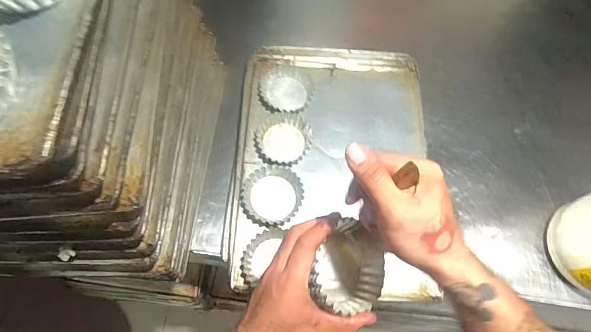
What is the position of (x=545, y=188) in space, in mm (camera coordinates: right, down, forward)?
(462, 42, 654)

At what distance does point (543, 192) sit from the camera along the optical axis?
65.0 centimetres

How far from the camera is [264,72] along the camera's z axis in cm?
70.7

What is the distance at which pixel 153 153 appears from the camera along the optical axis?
1.483ft

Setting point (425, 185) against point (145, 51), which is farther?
point (145, 51)

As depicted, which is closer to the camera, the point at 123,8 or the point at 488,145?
the point at 123,8

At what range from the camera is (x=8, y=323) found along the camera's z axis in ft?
4.102

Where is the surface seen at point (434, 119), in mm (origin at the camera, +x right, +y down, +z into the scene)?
(280, -94, 714)

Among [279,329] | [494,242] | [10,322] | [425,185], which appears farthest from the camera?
[10,322]

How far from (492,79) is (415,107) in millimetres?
206

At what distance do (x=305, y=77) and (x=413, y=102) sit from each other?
214 mm

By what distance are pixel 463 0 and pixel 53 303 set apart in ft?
5.568

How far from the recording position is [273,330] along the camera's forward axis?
337 mm

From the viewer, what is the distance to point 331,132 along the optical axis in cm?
66.3

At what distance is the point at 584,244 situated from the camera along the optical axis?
0.528m

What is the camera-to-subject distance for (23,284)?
4.243ft

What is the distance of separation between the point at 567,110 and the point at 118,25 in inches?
31.85

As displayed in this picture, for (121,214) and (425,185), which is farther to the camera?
(121,214)

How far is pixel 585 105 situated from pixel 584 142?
0.268ft

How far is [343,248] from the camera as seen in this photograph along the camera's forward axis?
0.408m

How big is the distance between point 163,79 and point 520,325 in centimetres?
49.1

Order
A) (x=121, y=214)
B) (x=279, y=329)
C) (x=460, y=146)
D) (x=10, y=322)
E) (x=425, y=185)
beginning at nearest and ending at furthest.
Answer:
(x=425, y=185) < (x=279, y=329) < (x=121, y=214) < (x=460, y=146) < (x=10, y=322)

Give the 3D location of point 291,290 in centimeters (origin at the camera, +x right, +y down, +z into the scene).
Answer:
(-0.4, 11.8, 33.4)
